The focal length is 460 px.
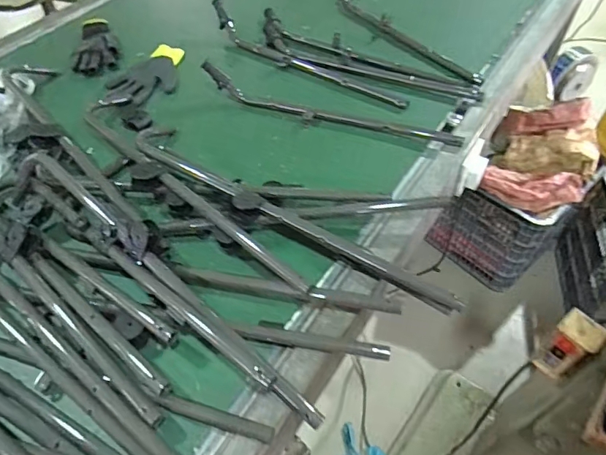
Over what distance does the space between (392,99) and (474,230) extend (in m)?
0.801

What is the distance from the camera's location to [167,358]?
615 mm

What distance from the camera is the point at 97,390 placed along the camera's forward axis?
0.560 m

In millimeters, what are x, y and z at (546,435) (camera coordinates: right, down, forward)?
(365, 312, 688)

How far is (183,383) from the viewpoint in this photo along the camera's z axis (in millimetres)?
597

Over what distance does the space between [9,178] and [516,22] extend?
124.0 centimetres

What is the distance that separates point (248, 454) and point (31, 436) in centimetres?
26.8

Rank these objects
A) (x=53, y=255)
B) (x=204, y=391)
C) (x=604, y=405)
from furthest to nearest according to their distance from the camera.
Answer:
(x=53, y=255) → (x=204, y=391) → (x=604, y=405)

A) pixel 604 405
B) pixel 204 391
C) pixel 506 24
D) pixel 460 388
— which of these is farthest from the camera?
pixel 460 388

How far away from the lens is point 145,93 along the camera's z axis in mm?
993

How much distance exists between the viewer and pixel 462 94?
96.9 cm

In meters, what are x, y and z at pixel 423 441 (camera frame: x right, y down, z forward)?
(0.333, 0.590, 1.266)

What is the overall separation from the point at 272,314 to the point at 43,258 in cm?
35.2

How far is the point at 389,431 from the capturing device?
1349 millimetres

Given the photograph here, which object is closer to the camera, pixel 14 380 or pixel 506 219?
pixel 14 380

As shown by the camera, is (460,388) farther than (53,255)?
Yes

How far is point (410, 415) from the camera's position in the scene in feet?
4.457

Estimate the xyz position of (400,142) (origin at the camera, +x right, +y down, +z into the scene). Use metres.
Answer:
(0.190, -0.165, 0.891)

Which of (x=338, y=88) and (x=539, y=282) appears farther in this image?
(x=539, y=282)

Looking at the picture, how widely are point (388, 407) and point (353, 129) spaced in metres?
0.893

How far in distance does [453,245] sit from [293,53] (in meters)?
0.966

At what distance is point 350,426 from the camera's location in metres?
1.362

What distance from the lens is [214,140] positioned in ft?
3.014
